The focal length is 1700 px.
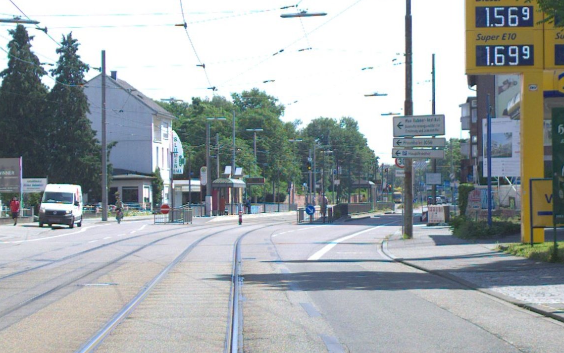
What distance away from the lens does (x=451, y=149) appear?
200 feet

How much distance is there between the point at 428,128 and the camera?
61.3 m

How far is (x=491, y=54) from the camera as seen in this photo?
4432 cm

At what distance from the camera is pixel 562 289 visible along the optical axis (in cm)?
2825

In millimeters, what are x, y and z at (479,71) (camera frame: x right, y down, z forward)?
(5140, -2714, 44312)

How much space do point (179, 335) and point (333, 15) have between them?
142 ft

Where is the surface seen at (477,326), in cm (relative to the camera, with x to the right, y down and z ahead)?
(234, 178, 2027)

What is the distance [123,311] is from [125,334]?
12.3ft

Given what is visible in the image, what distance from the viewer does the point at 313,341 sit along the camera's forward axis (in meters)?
18.3

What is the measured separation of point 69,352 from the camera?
17380 mm

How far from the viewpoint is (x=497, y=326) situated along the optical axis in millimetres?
20152

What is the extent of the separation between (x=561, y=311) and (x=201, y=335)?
5761mm

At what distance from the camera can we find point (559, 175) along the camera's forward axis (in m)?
44.3

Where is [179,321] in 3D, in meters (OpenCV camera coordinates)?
(-1.30, 1.82, 21.49)

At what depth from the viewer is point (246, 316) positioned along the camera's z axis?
75.5ft
